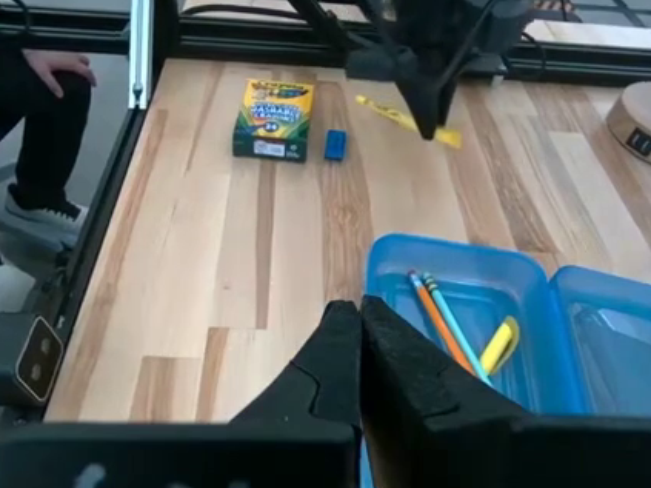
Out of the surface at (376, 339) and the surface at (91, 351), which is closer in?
the surface at (376, 339)

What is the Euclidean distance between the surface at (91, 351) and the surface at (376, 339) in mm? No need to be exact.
approximately 327 mm

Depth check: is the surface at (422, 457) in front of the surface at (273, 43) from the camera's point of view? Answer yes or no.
yes

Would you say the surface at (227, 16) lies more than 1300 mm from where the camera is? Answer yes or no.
no

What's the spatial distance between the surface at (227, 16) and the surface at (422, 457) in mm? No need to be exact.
approximately 699 mm

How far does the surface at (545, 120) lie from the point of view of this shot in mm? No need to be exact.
approximately 604 mm

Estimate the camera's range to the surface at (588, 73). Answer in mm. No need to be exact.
approximately 659 mm

